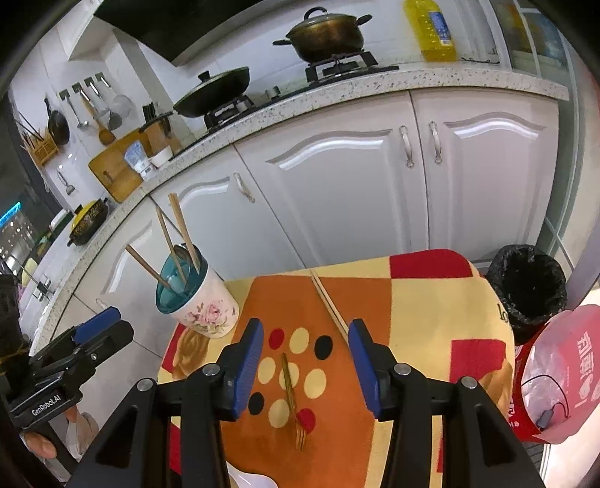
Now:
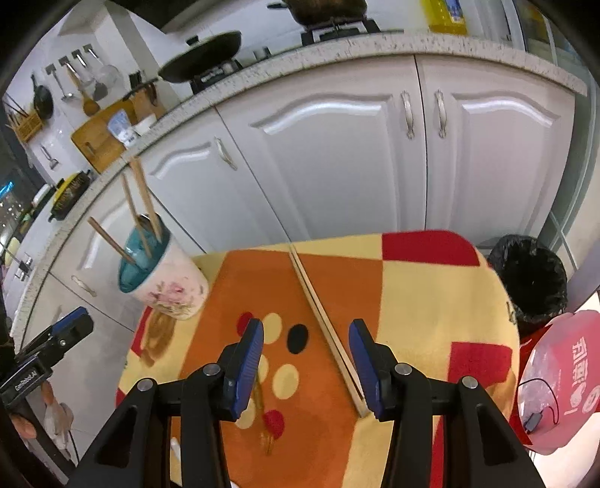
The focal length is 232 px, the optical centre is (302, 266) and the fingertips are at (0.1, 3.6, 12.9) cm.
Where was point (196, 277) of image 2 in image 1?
[229, 300]
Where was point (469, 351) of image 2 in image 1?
[467, 348]
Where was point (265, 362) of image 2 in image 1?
[296, 369]
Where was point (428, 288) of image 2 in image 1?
[430, 299]
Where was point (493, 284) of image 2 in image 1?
[485, 291]
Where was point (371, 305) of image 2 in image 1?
[382, 316]
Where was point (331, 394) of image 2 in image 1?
[354, 393]
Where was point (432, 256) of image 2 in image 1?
[433, 272]
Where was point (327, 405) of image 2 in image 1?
[351, 402]
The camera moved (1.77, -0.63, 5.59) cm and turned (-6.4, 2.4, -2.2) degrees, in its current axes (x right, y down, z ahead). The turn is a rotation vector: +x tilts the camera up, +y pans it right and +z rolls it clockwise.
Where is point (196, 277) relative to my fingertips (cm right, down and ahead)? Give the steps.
In image 1: (229, 300)
Lens distortion: too large to triangulate
Depth ≈ 33.4 cm
Right of the camera ≈ -16.5 cm
Down from the camera ≈ 1.8 cm
Offset = (right, down, depth) - fingertips = (-16.5, 1.8, 33.4) - (0.1, 3.6, 12.9) = (-16.6, -1.8, 20.5) cm
Between the fingers? no
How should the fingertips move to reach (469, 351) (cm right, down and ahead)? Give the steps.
In image 1: (467, 348)
Lens distortion: large, but it has little effect on this depth
Without the rotation = (467, 348) rotated by (6.4, -2.4, 2.2) degrees = (445, 324)
Disparity in y = 324 - 351 = -27 px
Pixels from centre = 324 - 266 = 58 px
Depth = (focal length * move down - pixels from centre * move ahead) / disparity = (232 * (-0.63) - 58 * 5.59) / (-27) = (-146.16 - 324.22) / (-27) = -470.38 / (-27) = 17.4 cm
Right of the camera ≈ 16.6 cm
Down from the camera ≈ 8.4 cm
Offset = (right, down, depth) - fingertips = (16.6, 8.4, 17.4) - (0.1, 3.6, 12.9) = (16.5, 4.8, 4.5) cm
Between the fingers? no
